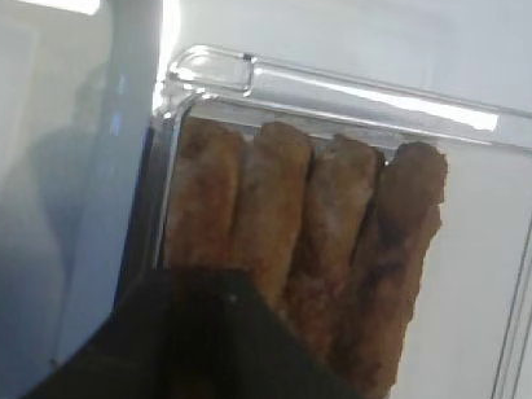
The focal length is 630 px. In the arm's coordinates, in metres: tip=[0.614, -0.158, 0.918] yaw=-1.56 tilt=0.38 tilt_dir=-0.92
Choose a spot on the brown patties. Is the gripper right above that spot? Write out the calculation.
Brown patties: pixel (308, 207)
Where the gripper would land: (124, 243)
Gap right in the image ≈ 0.042 m
Gap up in the image ≈ 0.014 m
Image right, in the arm's axes = (cos(yaw), sin(yaw)) = (cos(-1.56), sin(-1.56)) = (0.011, -1.000)
Image up, in the arm's axes = (-sin(yaw), cos(yaw)) = (1.000, 0.011)
Move = gap right × image right + gap up × image up = 0.042 × (0.011, -1.000) + 0.014 × (1.000, 0.011) = (0.014, -0.042) m
Target = tip + move = (0.614, -0.158) + (0.014, -0.042) = (0.628, -0.200) m
Length of the move = √(0.014² + (-0.042)²) = 0.044 m
Lined up (within 0.02 m)? 0.044 ≥ 0.02, so no
